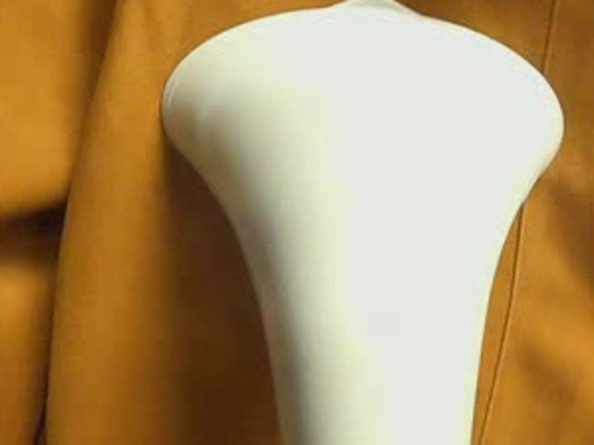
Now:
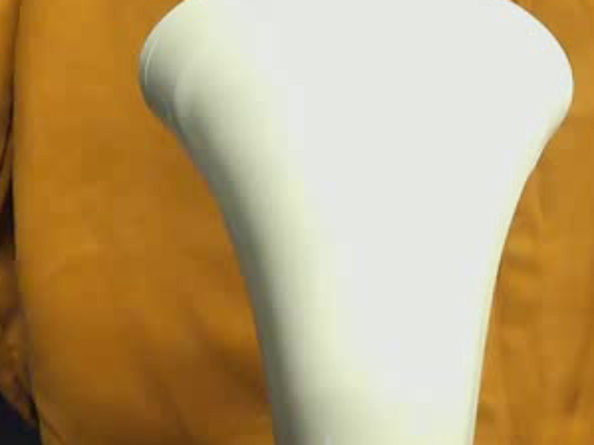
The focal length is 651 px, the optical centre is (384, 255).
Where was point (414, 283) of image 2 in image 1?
moved
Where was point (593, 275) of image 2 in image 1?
out of view
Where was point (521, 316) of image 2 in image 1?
out of view
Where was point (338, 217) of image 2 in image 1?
moved
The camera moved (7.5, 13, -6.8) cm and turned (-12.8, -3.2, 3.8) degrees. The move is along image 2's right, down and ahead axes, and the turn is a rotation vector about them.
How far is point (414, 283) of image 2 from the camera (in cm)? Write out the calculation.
In image 1: it moved, so can't triangulate
Depth by eye: about 10.9 cm
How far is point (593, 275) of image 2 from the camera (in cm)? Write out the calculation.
In image 1: out of view, so can't triangulate
Depth by eye: about 32.2 cm
